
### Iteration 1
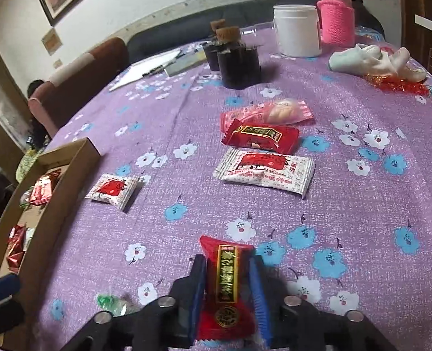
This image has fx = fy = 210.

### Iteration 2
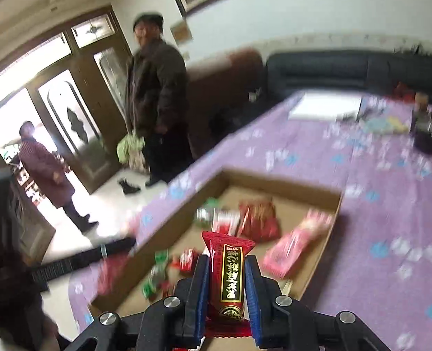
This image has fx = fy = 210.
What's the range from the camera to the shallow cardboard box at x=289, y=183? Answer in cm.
27 cm
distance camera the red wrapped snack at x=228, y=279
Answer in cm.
10 cm
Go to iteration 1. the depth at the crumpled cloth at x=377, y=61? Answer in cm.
20 cm
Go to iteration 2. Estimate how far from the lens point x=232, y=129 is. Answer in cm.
137 cm
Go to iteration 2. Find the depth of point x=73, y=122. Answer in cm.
235 cm
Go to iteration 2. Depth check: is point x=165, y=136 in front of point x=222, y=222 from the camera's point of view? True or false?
False
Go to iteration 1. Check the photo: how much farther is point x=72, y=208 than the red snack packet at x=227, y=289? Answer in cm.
12 cm
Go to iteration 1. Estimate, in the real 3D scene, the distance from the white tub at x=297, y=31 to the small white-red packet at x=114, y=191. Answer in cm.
38 cm
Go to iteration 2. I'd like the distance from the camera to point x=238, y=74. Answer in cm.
153 cm
